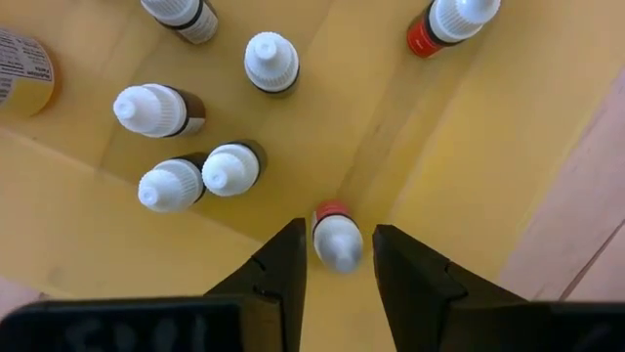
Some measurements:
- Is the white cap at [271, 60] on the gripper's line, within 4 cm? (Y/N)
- N
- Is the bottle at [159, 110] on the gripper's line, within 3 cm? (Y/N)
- N
